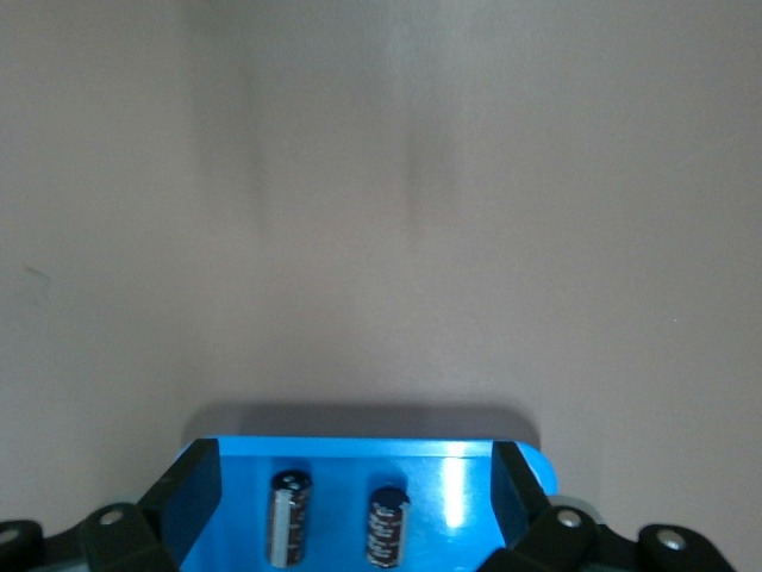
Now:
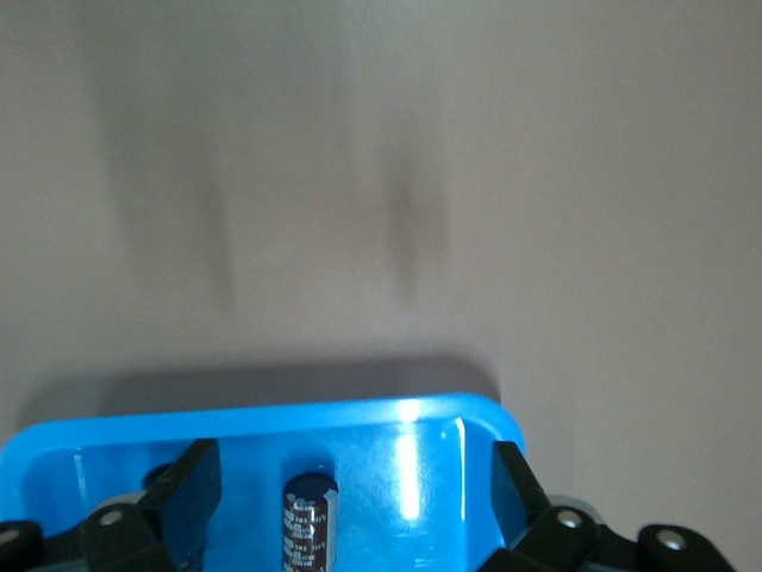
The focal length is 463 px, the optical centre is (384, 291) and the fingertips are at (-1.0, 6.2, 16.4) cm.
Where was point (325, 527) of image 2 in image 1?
[400, 530]
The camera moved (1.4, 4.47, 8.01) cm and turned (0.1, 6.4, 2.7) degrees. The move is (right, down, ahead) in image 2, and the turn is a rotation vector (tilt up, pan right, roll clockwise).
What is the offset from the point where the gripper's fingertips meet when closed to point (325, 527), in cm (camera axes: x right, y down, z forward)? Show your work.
Same point in image 1: (400, 530)
Lens distortion: small
With the camera's turn undone = (400, 530) rotated by (-0.1, -6.4, -2.7) degrees = (360, 531)
Shift in x = 360 − 325 = 35 px
Pixels from centre = 360 − 384 = -24 px
Depth = (focal length × move right − pixels from centre × move ahead) / shift = (463 × 1.4 − (-24) × 8.01) / 35 = (648.2 − (-192.24)) / 35 = 840.44 / 35 = 24.0 cm
Right of the camera ≈ -3.1 cm
Down from the camera ≈ 12.4 cm
Offset = (right, down, depth) − fingertips = (-3.1, 12.4, 24.0) − (-1.0, 6.2, 16.4) = (-2.1, 6.2, 7.6) cm
If I closed now, would that point be between the fingertips? no
